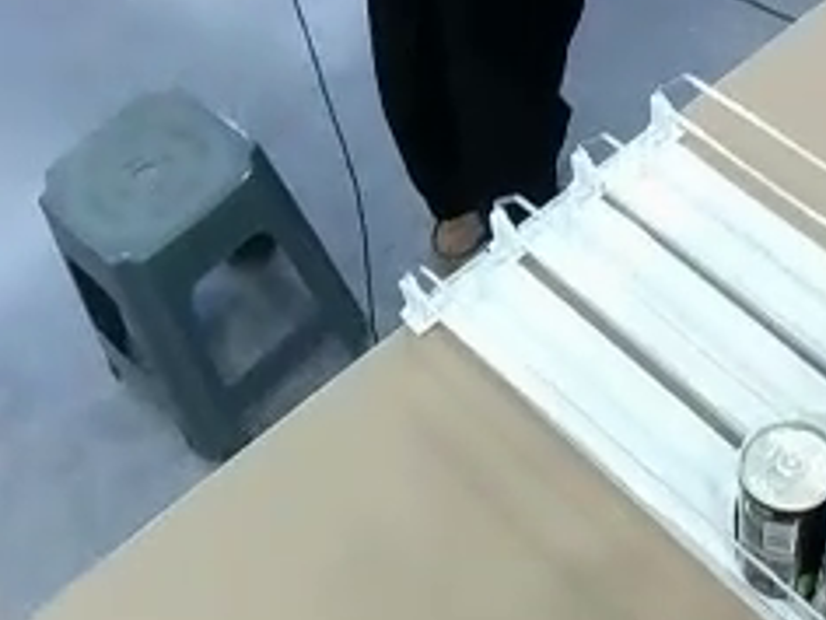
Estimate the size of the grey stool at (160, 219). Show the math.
Real size: about 44.9 cm
Edge pixels: (100, 128), (271, 384)
Size in pixels = sqrt((271 - 100)^2 + (384 - 128)^2) = 308 px
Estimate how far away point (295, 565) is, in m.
0.743
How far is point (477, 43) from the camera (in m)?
1.450
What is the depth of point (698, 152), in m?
0.873
